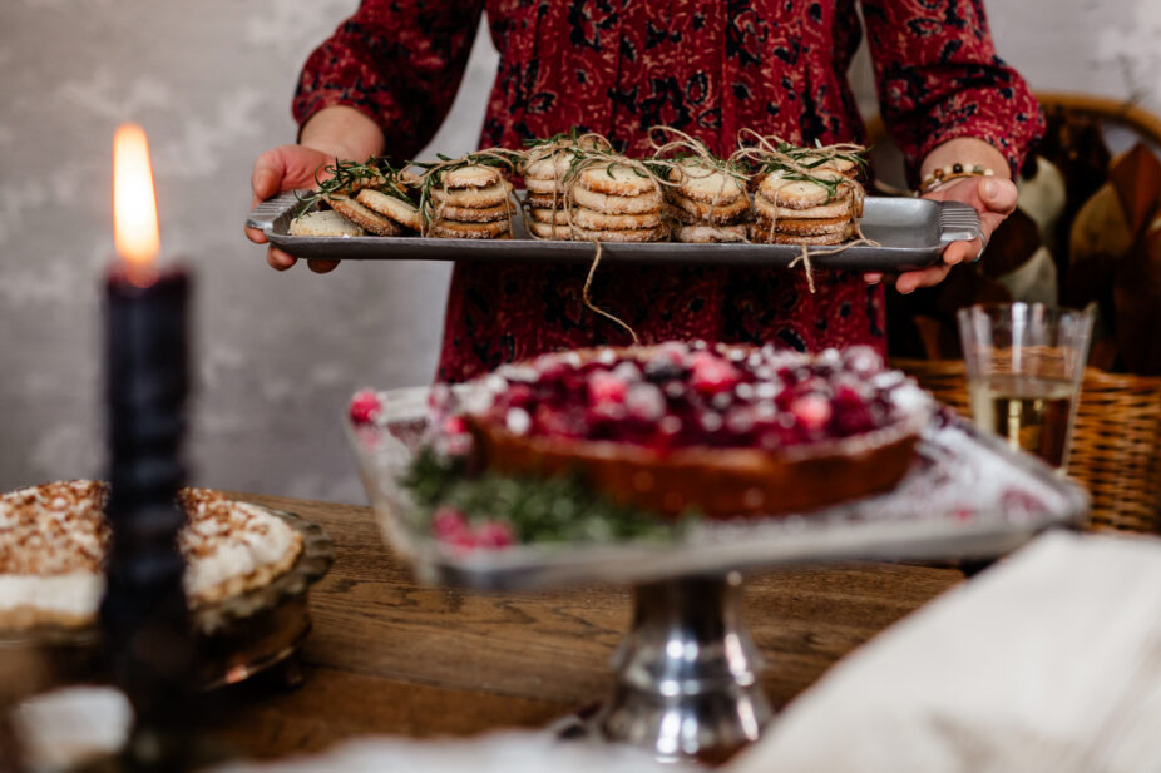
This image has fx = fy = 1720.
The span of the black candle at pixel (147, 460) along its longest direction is 23.9 centimetres.
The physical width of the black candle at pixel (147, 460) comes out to 2.6 centimetres.
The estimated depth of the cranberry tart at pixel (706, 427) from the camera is 78.3 centimetres.
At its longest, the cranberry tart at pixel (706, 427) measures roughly 20.8 centimetres.
